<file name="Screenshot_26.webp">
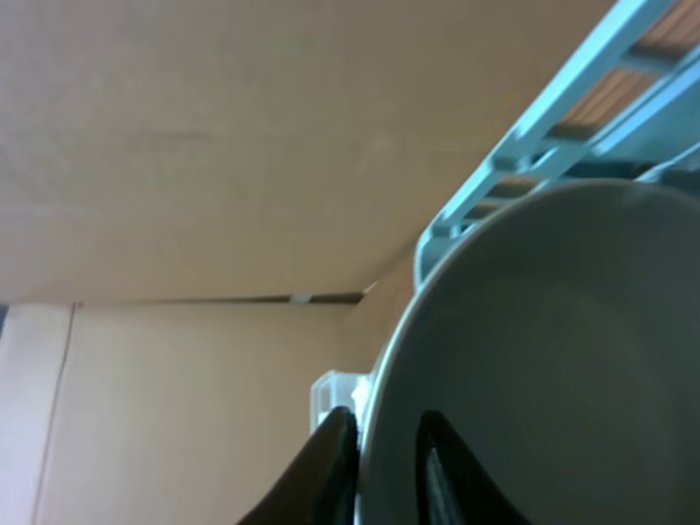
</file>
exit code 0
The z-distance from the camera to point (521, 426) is 0.12 meters.
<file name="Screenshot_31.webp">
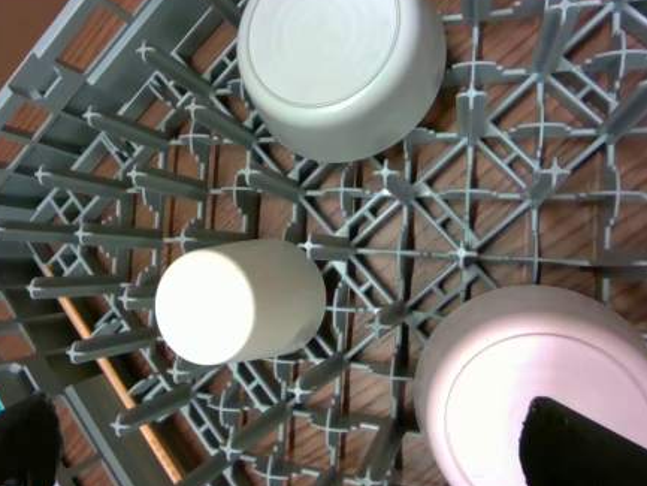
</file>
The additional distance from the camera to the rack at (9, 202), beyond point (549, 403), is 0.27 meters.
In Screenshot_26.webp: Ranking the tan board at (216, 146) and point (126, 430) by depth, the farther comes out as point (126, 430).
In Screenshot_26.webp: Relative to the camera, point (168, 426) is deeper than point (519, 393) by 1.03 meters.
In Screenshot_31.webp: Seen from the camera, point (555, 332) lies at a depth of 0.21 meters.
